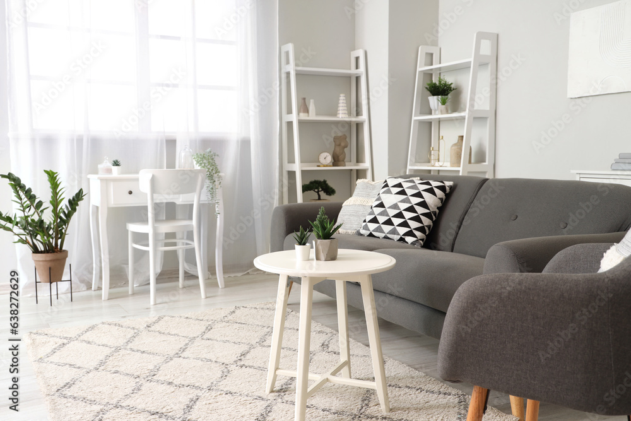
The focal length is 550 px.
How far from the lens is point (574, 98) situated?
3373mm

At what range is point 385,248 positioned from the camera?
2752 mm

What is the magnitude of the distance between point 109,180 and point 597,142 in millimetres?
3009

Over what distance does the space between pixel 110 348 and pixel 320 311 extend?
1.18m

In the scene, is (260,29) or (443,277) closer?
(443,277)

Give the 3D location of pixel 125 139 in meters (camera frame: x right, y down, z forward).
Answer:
(-1.36, -0.51, 3.92)

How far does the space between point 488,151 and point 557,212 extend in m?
1.64

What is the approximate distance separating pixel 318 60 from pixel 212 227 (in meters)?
1.68

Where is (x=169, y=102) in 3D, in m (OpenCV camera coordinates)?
(-1.08, -0.80, 4.07)

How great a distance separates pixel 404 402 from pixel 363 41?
3.50 m

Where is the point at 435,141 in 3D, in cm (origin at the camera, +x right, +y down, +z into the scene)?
(99, -57, 453)

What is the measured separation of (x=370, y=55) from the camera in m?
4.61

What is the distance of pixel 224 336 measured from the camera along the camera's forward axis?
108 inches

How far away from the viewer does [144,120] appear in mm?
3963

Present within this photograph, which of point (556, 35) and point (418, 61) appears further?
point (418, 61)

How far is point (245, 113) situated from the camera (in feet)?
14.2

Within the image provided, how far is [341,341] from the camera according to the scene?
2111mm

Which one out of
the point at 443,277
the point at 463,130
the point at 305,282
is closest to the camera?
the point at 305,282

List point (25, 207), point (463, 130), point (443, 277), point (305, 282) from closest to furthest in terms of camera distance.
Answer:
point (305, 282) → point (443, 277) → point (25, 207) → point (463, 130)

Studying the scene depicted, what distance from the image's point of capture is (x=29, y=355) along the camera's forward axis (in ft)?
8.07

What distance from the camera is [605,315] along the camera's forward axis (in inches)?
48.0

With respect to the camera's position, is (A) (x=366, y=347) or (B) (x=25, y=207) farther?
(B) (x=25, y=207)

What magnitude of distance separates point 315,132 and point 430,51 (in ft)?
3.79
